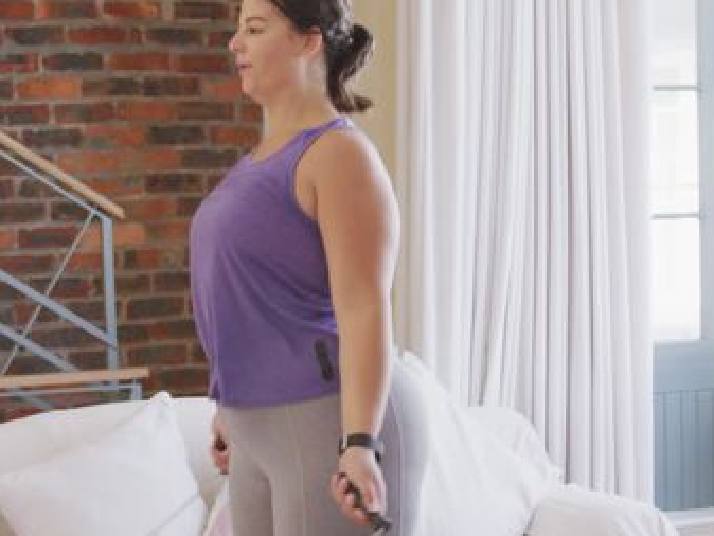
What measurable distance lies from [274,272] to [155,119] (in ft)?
10.4

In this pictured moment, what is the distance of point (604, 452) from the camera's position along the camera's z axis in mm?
5334

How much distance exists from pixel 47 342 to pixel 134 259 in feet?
1.20

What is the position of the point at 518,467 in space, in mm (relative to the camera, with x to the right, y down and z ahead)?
(381, 471, 4756)

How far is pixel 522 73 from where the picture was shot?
17.1 ft

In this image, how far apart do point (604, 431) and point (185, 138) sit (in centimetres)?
160

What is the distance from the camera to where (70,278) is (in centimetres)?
589

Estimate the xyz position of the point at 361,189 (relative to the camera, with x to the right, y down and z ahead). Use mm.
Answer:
(6, -110, 2867)

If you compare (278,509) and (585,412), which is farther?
(585,412)

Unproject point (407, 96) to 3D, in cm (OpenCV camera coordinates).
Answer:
(13, -43, 514)

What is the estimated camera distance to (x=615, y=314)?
17.6 ft

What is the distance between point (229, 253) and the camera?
293 cm

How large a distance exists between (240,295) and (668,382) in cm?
310

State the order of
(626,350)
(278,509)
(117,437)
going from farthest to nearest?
(626,350)
(117,437)
(278,509)

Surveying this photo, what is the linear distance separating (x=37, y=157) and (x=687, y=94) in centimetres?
186

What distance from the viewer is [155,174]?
6026 mm

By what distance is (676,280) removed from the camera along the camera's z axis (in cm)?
588

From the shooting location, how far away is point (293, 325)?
2.92 meters

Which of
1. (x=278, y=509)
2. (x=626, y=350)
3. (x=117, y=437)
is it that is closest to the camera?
(x=278, y=509)

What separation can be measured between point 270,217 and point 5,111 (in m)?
3.06

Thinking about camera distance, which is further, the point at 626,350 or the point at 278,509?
the point at 626,350

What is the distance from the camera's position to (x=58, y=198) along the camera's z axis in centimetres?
586
